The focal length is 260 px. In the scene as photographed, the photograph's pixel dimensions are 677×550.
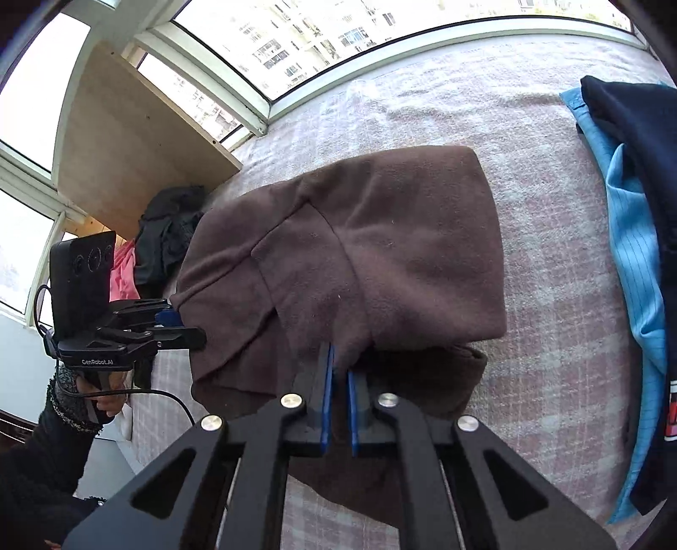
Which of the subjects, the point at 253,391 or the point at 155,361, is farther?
the point at 155,361

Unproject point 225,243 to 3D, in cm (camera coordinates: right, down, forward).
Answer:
(-8.1, -2.8, 17.3)

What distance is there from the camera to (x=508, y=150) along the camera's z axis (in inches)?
6.48

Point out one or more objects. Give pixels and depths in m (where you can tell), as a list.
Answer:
- wooden board (127, 148)
- brown garment (402, 254): 0.115 m

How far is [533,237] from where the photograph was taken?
0.454ft

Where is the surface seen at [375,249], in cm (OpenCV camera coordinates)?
(1.8, -1.6, 12.2)

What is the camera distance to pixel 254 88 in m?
0.369

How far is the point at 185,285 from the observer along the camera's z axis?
0.178 metres

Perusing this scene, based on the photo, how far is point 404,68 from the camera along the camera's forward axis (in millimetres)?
277

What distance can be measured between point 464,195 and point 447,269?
38 mm

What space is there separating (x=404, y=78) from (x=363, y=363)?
361 millimetres

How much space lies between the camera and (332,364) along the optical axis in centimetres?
10.6

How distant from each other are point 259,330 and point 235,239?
6.7cm

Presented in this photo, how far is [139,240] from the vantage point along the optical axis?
39.4cm

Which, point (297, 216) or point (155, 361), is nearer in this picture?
point (297, 216)

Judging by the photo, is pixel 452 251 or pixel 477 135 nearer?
pixel 452 251

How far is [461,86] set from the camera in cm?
21.3

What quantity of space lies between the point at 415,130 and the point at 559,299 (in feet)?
0.676
